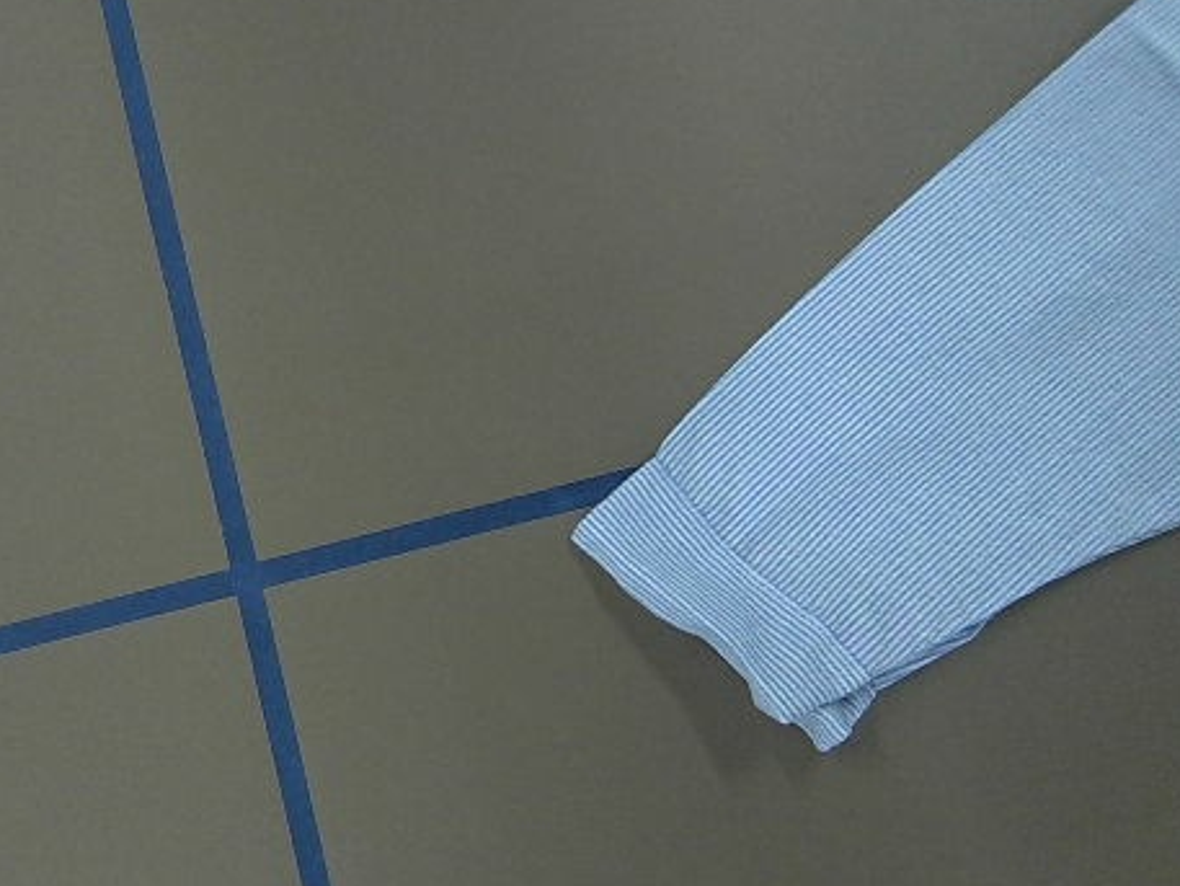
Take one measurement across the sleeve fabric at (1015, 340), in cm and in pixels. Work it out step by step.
Real size ≈ 14.6 cm
Endpoints: (901, 210), (1175, 522)
Apparent size = √((1175 − 901)² + (522 − 210)²) = 415 px
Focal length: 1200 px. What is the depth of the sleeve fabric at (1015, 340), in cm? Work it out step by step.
Distance = focal length × real size ÷ apparent size = 1200 × 14.6 ÷ 415 = 42.2 cm
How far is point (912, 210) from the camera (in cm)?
43.8
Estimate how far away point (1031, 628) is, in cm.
42.4
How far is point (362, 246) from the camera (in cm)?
44.7
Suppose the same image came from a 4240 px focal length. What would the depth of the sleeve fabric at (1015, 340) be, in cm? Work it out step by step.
Distance = focal length × real size ÷ apparent size = 4240 × 14.6 ÷ 415 = 149.2 cm
